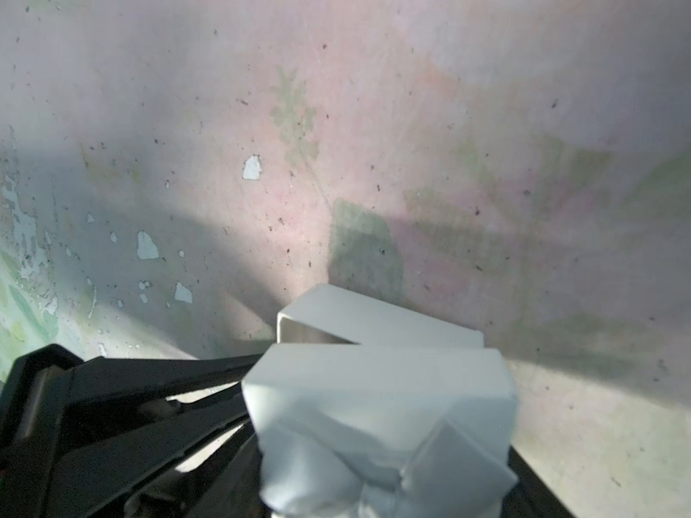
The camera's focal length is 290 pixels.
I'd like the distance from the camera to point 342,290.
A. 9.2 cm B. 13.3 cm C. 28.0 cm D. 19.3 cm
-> B.
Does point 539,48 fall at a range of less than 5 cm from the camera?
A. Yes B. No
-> B.
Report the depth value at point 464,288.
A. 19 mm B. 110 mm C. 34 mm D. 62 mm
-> B.
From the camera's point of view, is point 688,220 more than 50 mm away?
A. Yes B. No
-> A.
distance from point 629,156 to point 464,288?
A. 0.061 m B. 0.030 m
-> A.
